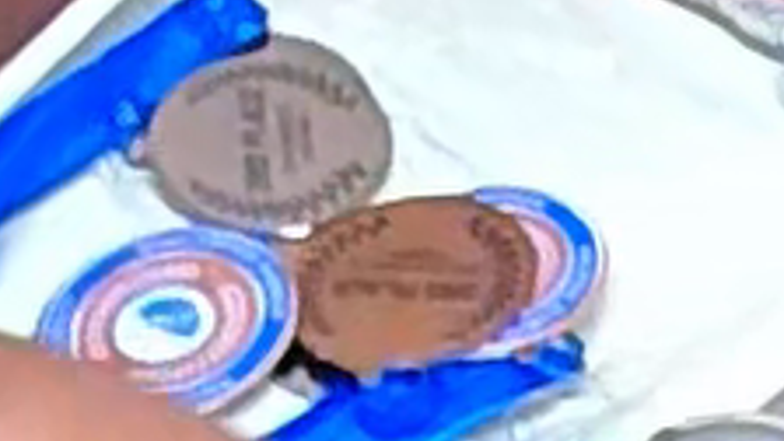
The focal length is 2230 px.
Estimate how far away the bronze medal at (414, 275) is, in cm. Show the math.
Edge pixels: (294, 280), (535, 280)
True span ≈ 7.0 cm
Span in pixels = 535 − 294 = 241 px
Distance from the camera = focal length × true span / span in pixels = 2230 × 7.0 / 241 = 64.8 cm
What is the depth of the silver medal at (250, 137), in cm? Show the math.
Edge pixels: (139, 144), (392, 144)
True span ≈ 7.9 cm
Span in pixels = 392 − 139 = 253 px
Distance from the camera = focal length × true span / span in pixels = 2230 × 7.9 / 253 = 69.6 cm
